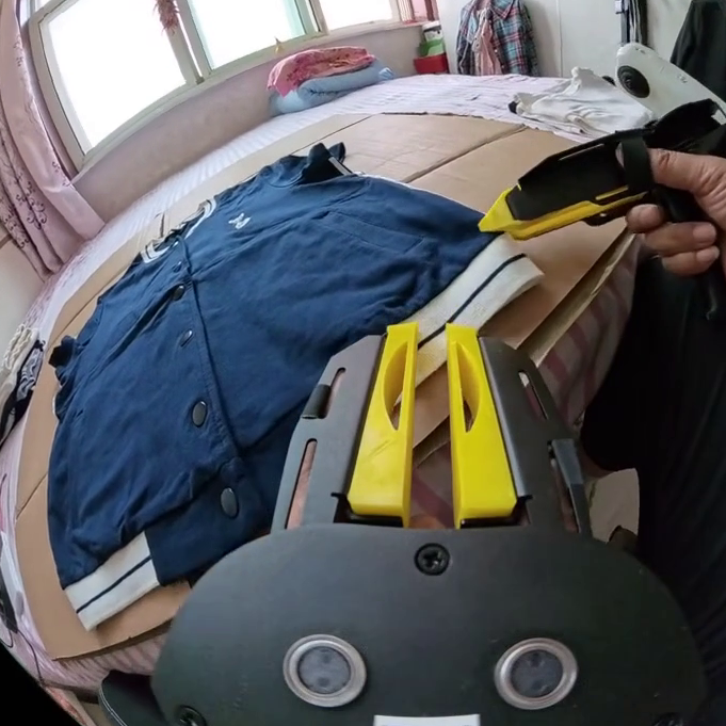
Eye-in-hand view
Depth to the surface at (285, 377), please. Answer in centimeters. It's roughly 30.4 centimeters from the lens.
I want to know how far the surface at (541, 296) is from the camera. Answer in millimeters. Its depth is about 264 millimeters.
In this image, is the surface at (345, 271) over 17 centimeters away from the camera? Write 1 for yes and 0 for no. 1
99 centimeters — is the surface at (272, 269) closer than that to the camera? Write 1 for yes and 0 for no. 1
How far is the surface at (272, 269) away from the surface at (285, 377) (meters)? Close to 0.204 meters.
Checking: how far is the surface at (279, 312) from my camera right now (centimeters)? Maybe 36.4 centimeters.
